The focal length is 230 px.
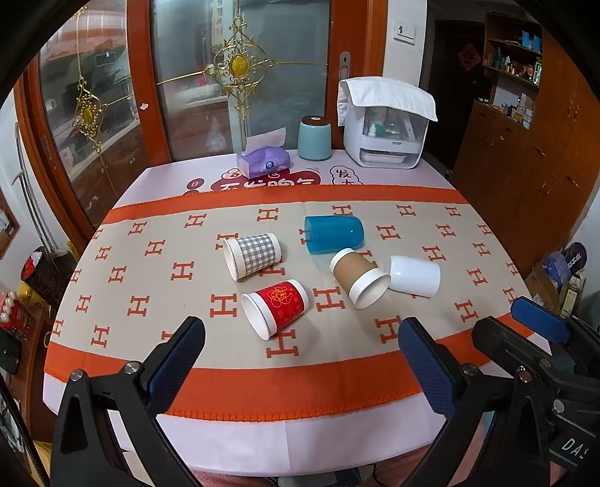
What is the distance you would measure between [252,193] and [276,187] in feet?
0.212

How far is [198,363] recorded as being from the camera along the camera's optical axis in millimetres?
288

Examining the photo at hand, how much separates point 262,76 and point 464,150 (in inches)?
83.00

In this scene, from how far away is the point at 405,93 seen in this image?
19.98 inches

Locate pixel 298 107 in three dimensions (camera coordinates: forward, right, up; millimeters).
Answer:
(703, -1, 523)

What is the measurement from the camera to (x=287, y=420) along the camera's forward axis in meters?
0.241

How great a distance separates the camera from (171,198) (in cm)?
56.8

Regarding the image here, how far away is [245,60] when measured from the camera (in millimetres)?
534

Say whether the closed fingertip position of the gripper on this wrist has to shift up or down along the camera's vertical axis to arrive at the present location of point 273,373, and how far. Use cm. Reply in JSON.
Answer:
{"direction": "down", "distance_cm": 13.0}

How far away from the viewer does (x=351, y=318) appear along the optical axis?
34.6 centimetres

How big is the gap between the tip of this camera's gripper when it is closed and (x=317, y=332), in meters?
0.218

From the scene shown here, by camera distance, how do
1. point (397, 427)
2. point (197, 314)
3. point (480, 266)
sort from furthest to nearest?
point (480, 266) > point (197, 314) > point (397, 427)

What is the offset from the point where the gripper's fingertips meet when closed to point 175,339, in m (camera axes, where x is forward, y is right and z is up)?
(-0.046, -0.053, -0.002)

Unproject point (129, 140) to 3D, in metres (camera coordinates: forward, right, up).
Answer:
(1.410, -1.456, 0.979)

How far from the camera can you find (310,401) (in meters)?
0.260

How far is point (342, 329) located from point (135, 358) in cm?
34.1

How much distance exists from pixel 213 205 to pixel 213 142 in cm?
38.4

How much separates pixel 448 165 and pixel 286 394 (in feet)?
10.601

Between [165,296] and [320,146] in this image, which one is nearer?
[165,296]

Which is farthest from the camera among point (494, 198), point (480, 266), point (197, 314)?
point (494, 198)

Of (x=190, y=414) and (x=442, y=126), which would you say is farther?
(x=442, y=126)

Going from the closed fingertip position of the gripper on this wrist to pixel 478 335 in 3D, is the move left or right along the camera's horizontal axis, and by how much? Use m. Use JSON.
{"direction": "right", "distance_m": 0.096}

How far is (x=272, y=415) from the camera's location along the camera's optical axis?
24.5 centimetres

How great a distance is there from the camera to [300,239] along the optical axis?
0.461m

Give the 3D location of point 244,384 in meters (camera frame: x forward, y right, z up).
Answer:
(0.273, -0.074, -0.178)

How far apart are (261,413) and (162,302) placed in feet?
0.827

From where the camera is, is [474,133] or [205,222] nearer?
[205,222]
